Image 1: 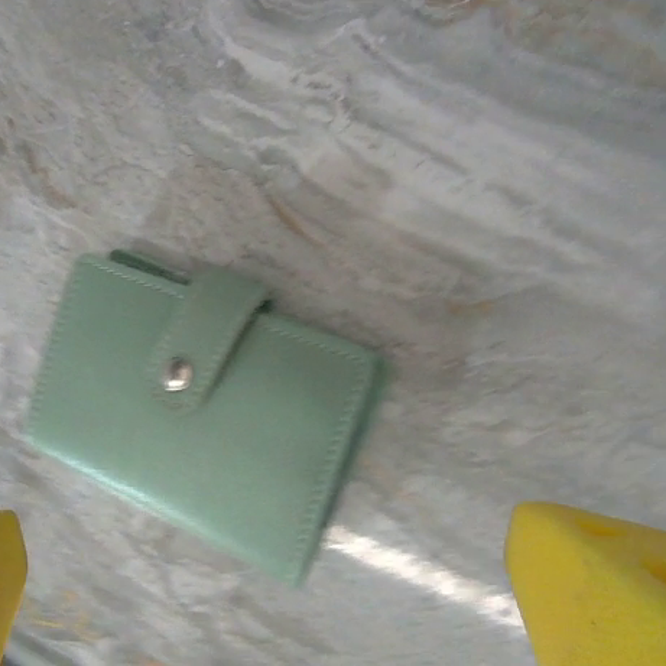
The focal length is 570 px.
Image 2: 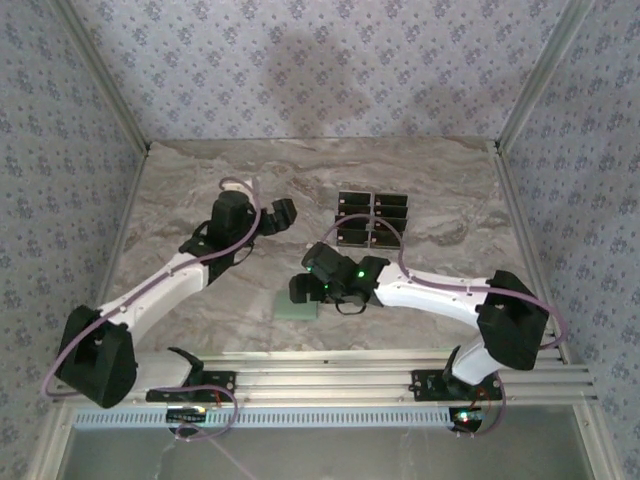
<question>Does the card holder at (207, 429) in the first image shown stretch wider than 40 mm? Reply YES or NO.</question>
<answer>YES.</answer>
